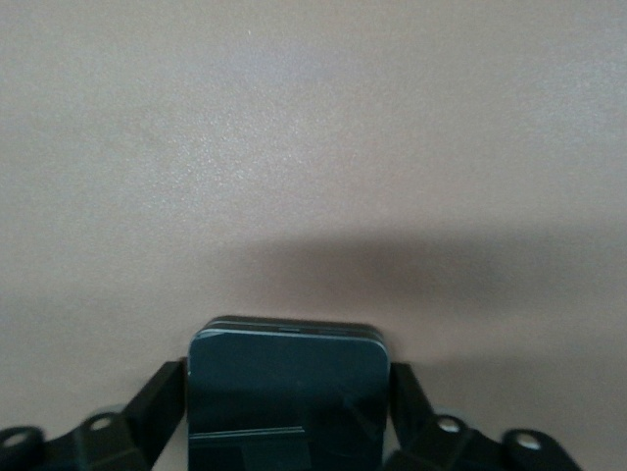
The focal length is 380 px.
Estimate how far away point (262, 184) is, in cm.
14.6
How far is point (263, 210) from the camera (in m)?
0.15
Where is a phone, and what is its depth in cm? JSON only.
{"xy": [288, 394], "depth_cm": 13.5}
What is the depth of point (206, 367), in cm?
13.5
